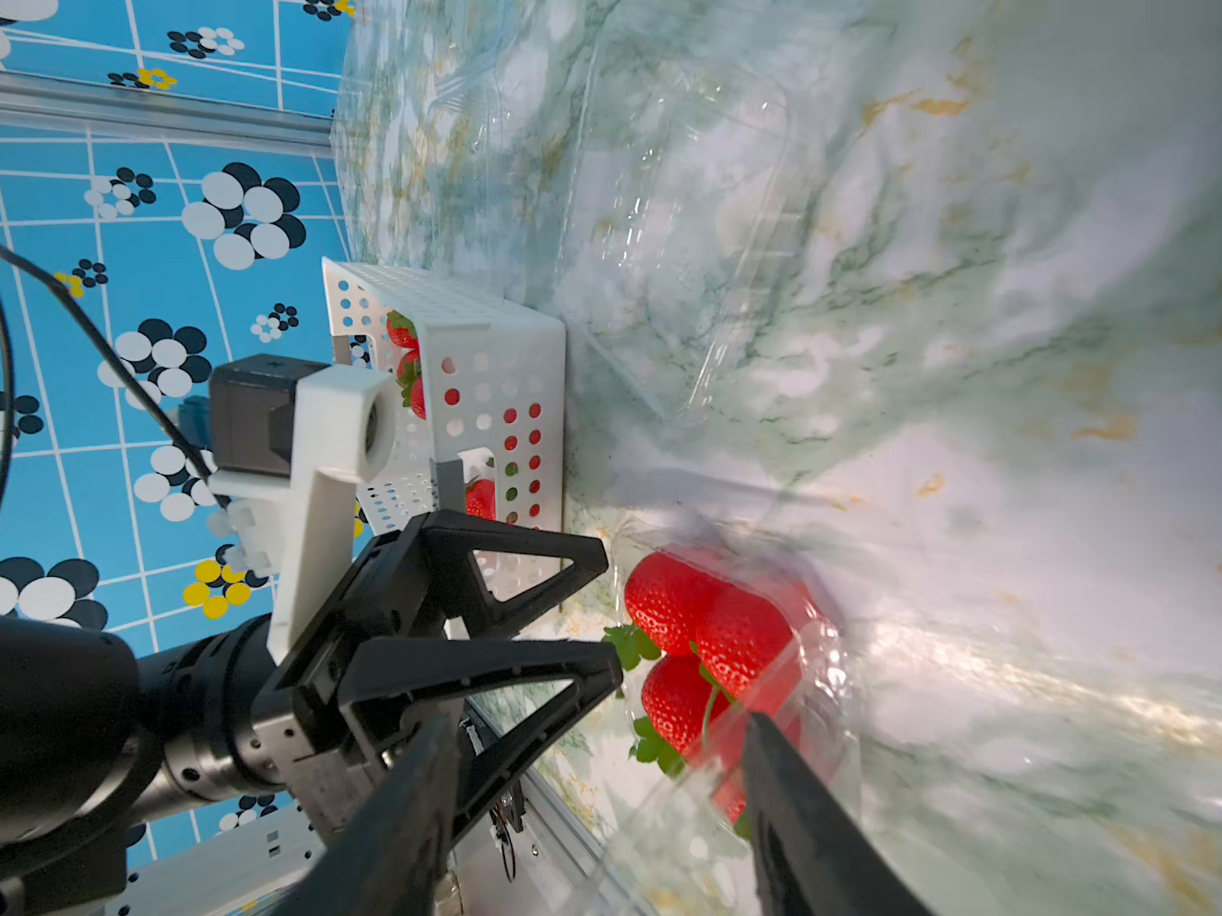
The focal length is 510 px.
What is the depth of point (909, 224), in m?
0.135
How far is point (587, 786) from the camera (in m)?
0.368
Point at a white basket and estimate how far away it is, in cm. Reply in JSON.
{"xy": [491, 349], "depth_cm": 26.1}
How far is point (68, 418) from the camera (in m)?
0.630
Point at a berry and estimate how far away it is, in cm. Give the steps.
Location: (742, 639)
Edges: (696, 634), (776, 657)
Apparent span = √((776 − 696)² + (657 − 634)²) = 83 px
True span ≈ 2.9 cm
Distance = focal length × true span ÷ apparent span = 510 × 2.9 ÷ 83 = 17.8 cm
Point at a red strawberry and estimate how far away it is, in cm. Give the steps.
Location: (670, 591)
Edges: (649, 635), (685, 564)
Apparent span = √((685 − 649)² + (635 − 564)²) = 80 px
True span ≈ 3.2 cm
Distance = focal length × true span ÷ apparent span = 510 × 3.2 ÷ 80 = 20.4 cm
